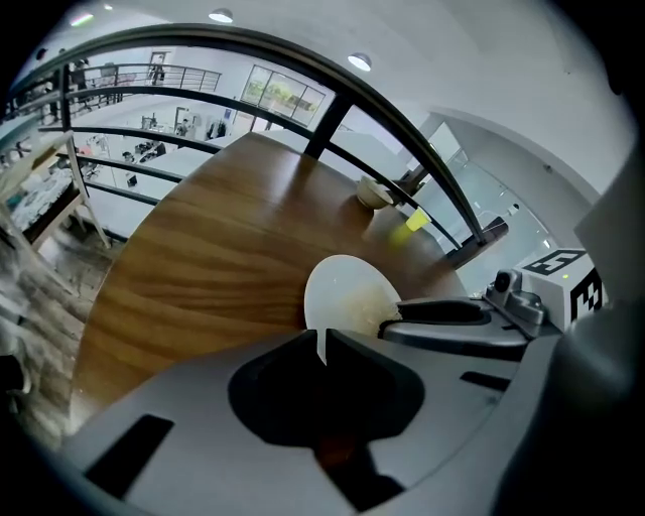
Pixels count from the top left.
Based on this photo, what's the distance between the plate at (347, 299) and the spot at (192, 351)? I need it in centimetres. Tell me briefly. About 14.5 cm, straight-line.
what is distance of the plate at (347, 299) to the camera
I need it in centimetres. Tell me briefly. It's about 15.7 cm away.
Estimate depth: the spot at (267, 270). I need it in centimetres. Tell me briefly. Roughly 15.4 cm.
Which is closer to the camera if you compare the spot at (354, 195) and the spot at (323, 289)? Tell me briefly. That would be the spot at (323, 289).
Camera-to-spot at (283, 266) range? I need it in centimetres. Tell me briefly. Roughly 16.7 cm.
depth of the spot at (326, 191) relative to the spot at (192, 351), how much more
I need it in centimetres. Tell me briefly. 25.0 cm behind.
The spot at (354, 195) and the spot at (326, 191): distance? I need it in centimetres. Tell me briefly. It comes to 12.4 cm.
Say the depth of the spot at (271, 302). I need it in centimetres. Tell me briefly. It's roughly 13.7 cm from the lens.
